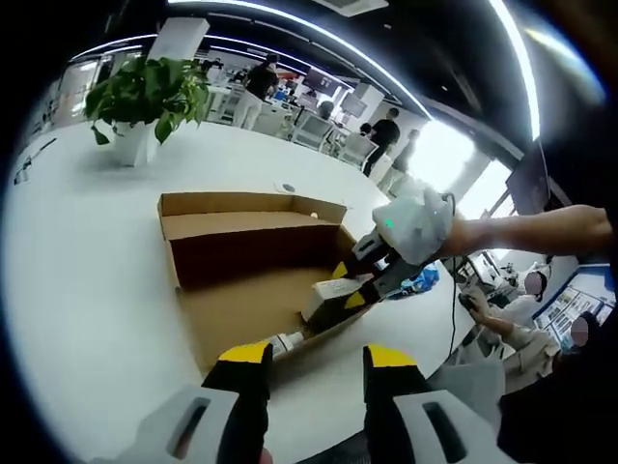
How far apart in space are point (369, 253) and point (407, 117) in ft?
18.465

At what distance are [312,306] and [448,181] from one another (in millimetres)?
4742

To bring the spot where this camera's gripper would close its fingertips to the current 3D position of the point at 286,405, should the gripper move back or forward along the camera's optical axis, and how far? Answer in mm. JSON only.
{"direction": "forward", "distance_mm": 70}

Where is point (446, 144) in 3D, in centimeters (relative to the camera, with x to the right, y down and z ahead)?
(296.8, -246.1, 354.7)

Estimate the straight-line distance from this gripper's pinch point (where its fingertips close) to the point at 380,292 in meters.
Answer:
0.155

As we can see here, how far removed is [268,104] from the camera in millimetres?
2202

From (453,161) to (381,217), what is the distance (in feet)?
15.927

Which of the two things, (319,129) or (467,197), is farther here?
(467,197)

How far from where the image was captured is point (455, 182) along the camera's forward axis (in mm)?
3538

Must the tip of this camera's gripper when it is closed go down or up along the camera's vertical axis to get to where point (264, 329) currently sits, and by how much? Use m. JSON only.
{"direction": "down", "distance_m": 0.056}

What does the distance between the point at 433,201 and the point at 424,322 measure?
37.9 centimetres

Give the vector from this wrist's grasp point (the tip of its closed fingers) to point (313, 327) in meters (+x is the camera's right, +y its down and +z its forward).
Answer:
(-0.005, 0.064, 0.165)

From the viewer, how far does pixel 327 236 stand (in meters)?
0.374

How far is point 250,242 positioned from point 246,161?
0.450 metres

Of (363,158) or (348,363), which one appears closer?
(348,363)

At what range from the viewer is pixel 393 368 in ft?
0.254

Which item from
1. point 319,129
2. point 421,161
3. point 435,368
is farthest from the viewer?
point 421,161

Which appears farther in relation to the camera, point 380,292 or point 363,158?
point 363,158

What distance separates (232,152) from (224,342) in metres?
0.620

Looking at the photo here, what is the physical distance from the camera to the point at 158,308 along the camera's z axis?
0.640 ft

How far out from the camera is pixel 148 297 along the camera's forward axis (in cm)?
19.5

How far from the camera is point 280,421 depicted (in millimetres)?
174

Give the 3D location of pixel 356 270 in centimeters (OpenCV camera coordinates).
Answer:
(5.6, 2.9, 29.6)

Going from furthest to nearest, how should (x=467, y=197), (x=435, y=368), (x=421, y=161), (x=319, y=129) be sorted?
(x=421, y=161) > (x=467, y=197) > (x=319, y=129) > (x=435, y=368)

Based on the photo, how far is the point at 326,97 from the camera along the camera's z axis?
2597mm

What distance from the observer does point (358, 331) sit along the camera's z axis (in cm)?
33.2

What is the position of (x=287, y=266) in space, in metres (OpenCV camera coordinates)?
(-0.055, 0.028, 0.358)
